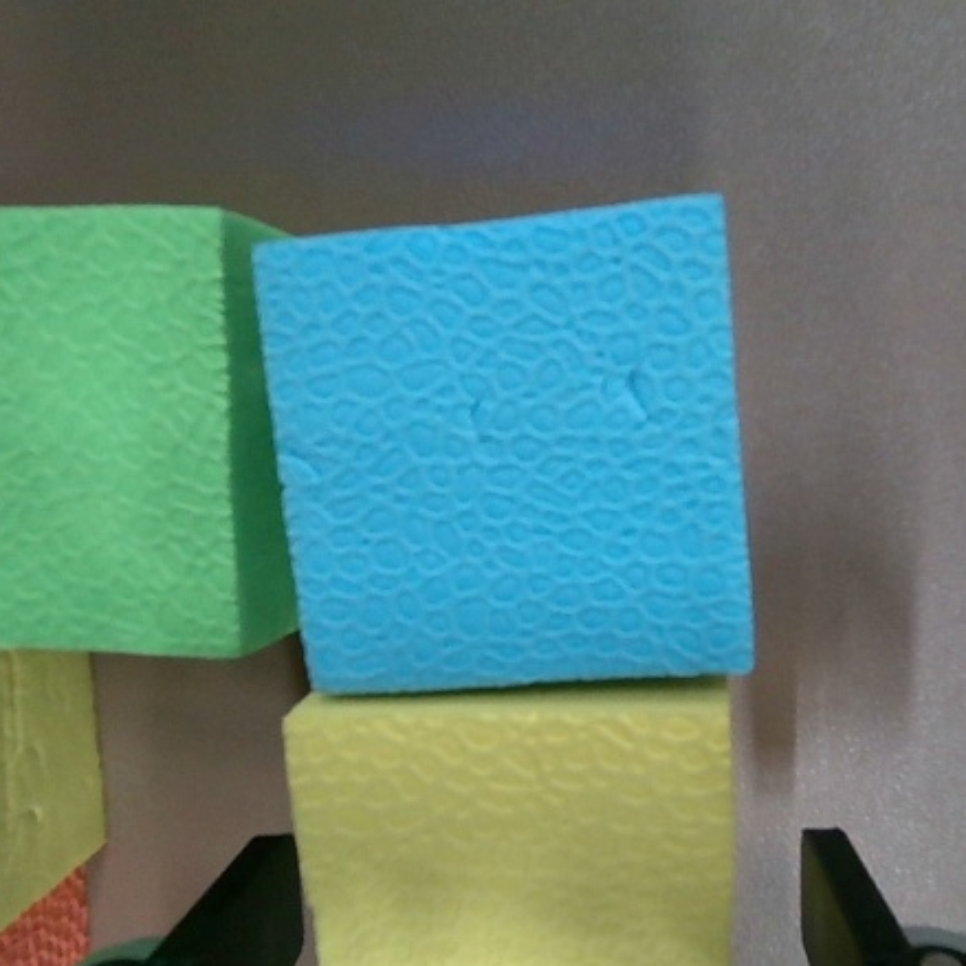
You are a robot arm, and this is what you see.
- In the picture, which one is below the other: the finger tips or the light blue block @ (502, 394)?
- the finger tips
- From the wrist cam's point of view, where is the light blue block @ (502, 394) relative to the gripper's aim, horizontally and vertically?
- 0.2 cm to the left; 8.3 cm up
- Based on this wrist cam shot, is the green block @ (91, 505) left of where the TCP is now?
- yes
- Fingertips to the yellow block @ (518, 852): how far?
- 5.8 cm
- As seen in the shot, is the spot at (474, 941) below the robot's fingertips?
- yes
